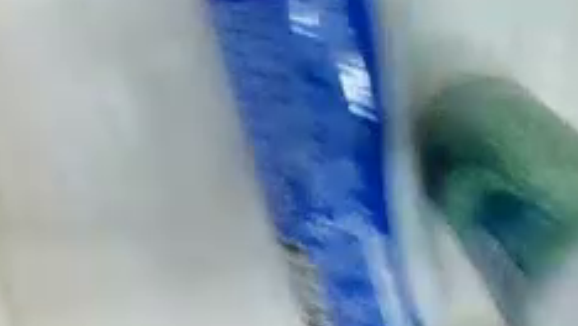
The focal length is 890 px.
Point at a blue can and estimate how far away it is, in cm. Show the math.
Location: (295, 13)
Opposite edges: (255, 163), (393, 136)
Size in pixels = √((393 − 255)² + (163 − 136)²) = 141 px
True size ≈ 4.3 cm
Distance from the camera = focal length × true size ÷ size in pixels = 890 × 4.3 ÷ 141 = 27.1 cm
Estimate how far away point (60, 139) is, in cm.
29.2
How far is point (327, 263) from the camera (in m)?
0.280
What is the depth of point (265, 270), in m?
0.321
